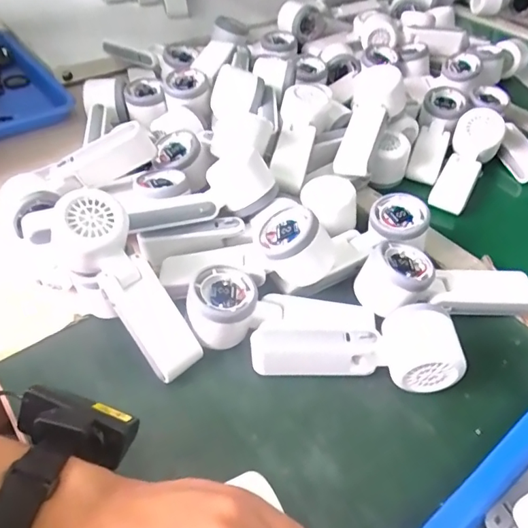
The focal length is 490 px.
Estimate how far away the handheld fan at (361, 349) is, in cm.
41.0
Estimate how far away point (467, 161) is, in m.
0.58
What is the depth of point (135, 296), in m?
0.38
